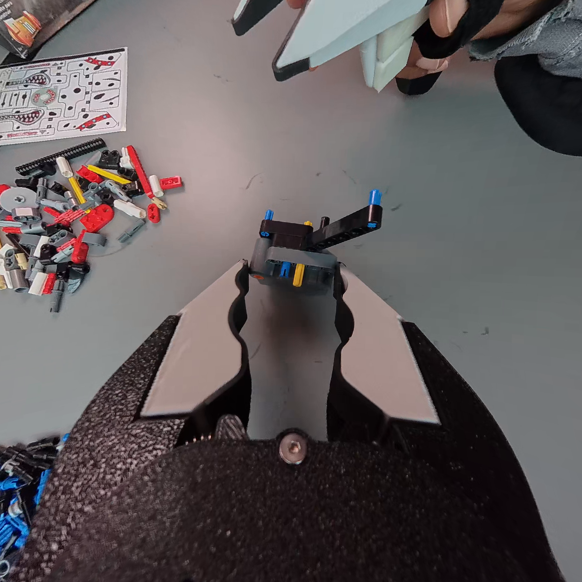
- So how far away from us is the spot at (554, 407) in this picture in centimeters? Number only.
= 15
- Which one is deeper in the image, the small lego assembly at (296, 261) or the spot at (399, 381)?
= small lego assembly at (296, 261)
- Estimate the true distance between the spot at (166, 162) and the small lego assembly at (296, 261). (Unit: centimeters) Number only.
= 16
- Okay, how far behind the spot at (319, 184) does the spot at (95, 69) sit in centimeters? Number only.
= 4
- Please identify which of the spot at (161, 389) and the spot at (40, 18) is nearest the camera.
= spot at (161, 389)
- Along the viewing direction, how far away is the spot at (166, 162) in centimeters? Number only.
= 21
- How far does the spot at (40, 18) sit from the spot at (399, 381) in centimeters? Number only.
= 43
